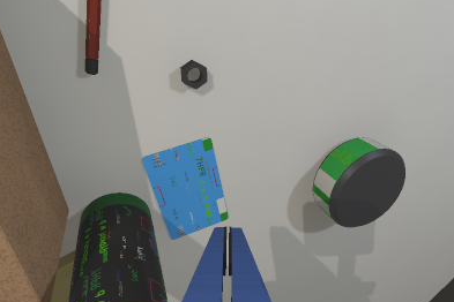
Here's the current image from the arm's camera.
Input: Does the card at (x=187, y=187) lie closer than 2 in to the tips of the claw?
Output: no
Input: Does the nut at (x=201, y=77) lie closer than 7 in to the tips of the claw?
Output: yes
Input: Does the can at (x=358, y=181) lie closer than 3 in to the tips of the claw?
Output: no
